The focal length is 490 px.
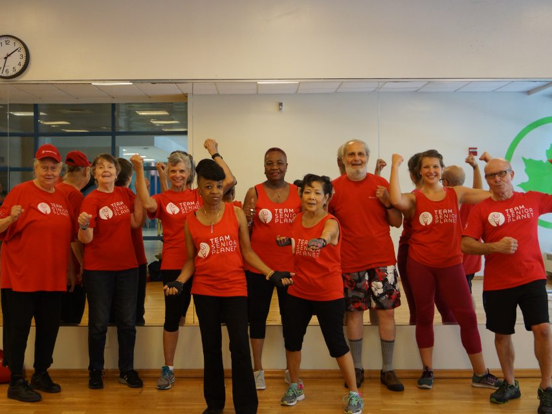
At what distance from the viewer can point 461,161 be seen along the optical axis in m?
4.05

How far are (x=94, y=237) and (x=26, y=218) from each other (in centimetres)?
45

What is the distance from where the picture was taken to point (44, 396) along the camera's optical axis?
342cm

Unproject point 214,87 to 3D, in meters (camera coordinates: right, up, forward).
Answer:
(-0.51, 0.98, 4.06)

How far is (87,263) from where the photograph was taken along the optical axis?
347 centimetres

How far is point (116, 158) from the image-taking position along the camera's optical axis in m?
3.84

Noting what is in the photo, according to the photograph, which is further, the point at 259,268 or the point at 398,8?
the point at 398,8

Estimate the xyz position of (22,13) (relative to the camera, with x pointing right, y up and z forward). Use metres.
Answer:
(-2.06, 1.57, 3.97)

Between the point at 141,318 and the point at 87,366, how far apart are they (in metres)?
0.54

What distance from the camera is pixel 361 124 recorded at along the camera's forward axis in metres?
4.08

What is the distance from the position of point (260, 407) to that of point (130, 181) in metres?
1.92

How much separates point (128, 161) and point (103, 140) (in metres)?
0.29

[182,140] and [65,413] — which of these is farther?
[182,140]

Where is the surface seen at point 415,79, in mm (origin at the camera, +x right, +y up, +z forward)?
(1138, 1046, 4073)

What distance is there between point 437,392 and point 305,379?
3.17 ft

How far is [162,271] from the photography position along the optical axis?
11.8 feet

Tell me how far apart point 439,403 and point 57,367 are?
2857 millimetres

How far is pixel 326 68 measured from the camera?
4.05 m

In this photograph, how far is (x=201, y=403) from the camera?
332 centimetres

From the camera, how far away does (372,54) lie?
405 cm

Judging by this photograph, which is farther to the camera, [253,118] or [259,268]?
[253,118]
